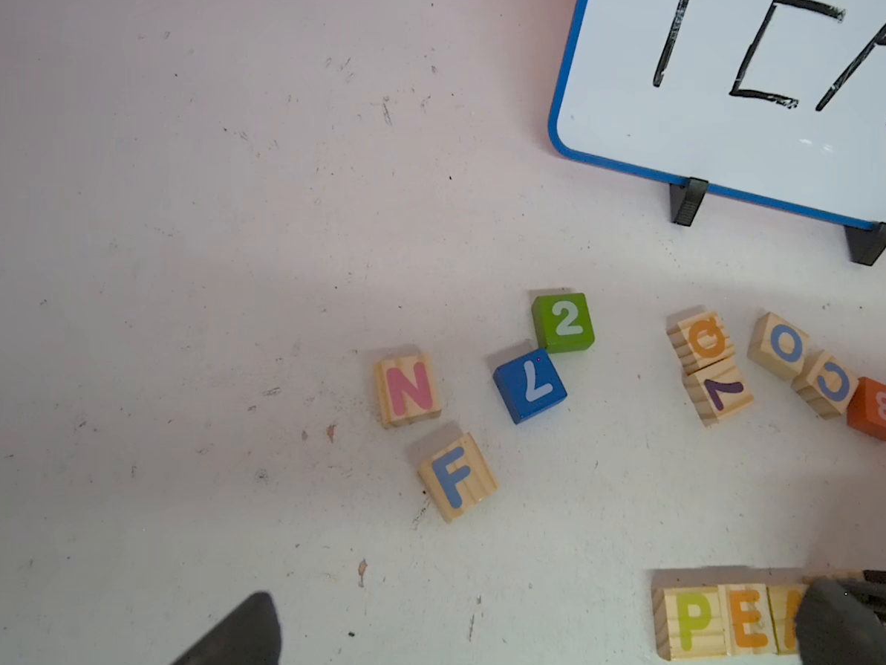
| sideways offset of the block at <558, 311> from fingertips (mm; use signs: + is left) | -23 |
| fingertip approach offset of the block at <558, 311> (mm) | 199 |
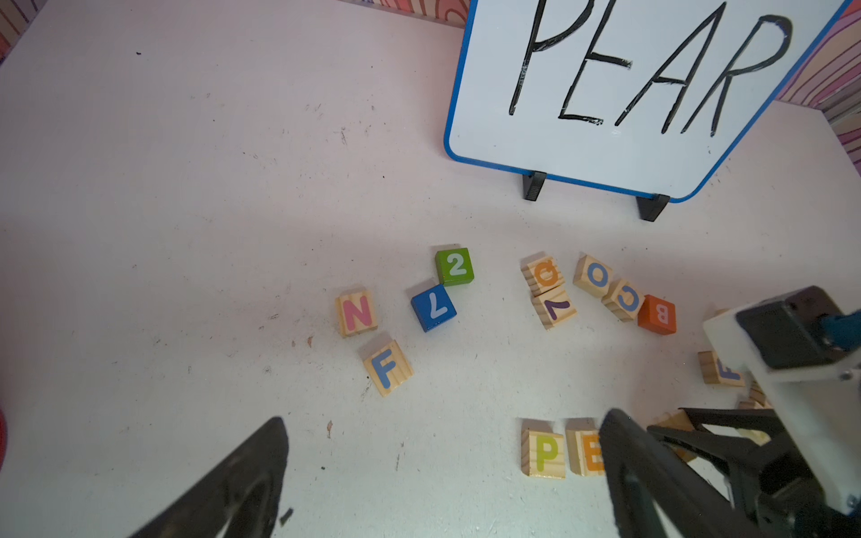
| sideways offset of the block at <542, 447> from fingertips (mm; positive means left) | -87 |
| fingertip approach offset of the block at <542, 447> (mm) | 88 |
